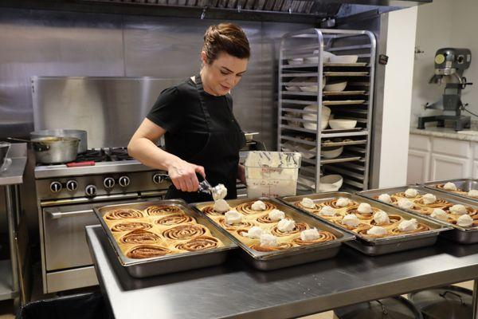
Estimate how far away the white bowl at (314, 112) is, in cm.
357.0
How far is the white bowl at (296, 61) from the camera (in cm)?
375.1
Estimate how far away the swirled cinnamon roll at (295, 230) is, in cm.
149.7
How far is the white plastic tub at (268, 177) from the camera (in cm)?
192.9
